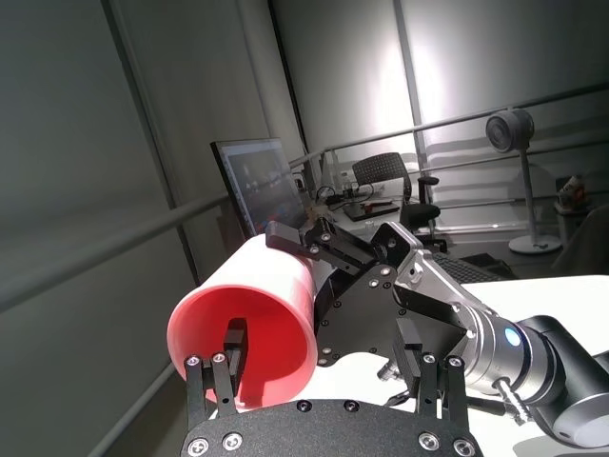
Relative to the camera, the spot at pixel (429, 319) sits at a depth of 0.24 metres.
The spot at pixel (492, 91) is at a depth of 2.72 metres.
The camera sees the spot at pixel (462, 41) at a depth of 2.68 metres.
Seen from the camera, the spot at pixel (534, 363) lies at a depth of 0.26 metres.
